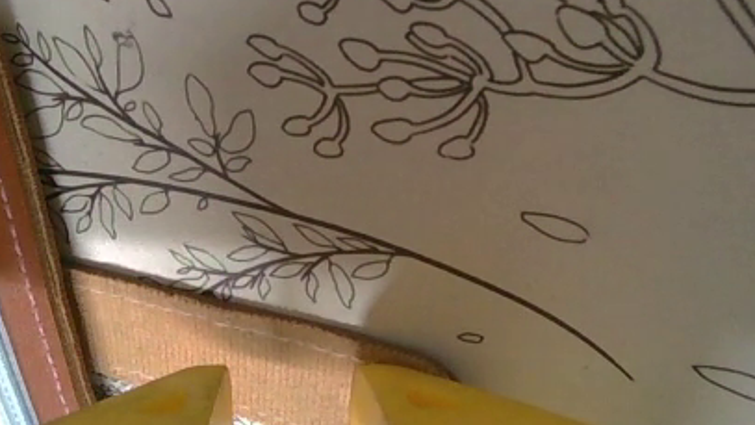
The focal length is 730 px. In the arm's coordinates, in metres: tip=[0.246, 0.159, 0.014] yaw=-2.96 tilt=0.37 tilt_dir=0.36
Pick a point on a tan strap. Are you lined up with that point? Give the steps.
Tan strap: pixel (247, 353)
Spot straight below the gripper: (312, 364)
Offset right in the image ≈ -0.010 m
Offset up in the image ≈ -0.001 m
Image right, in the arm's axes = (cos(yaw), sin(yaw)) = (cos(-2.96), sin(-2.96)) = (-0.984, -0.181)
Image up, in the arm's axes = (-sin(yaw), cos(yaw)) = (0.181, -0.984)
Move = offset right × image right + offset up × image up = -0.010 × (-0.984, -0.181) + (-0.001) × (0.181, -0.984) = (0.010, 0.003) m
Target = tip + move = (0.246, 0.159) + (0.010, 0.003) = (0.256, 0.162) m
Distance to move = √(0.010² + 0.003²) = 0.010 m
Lined up (within 0.02 m)? 0.010 < 0.02, so yes
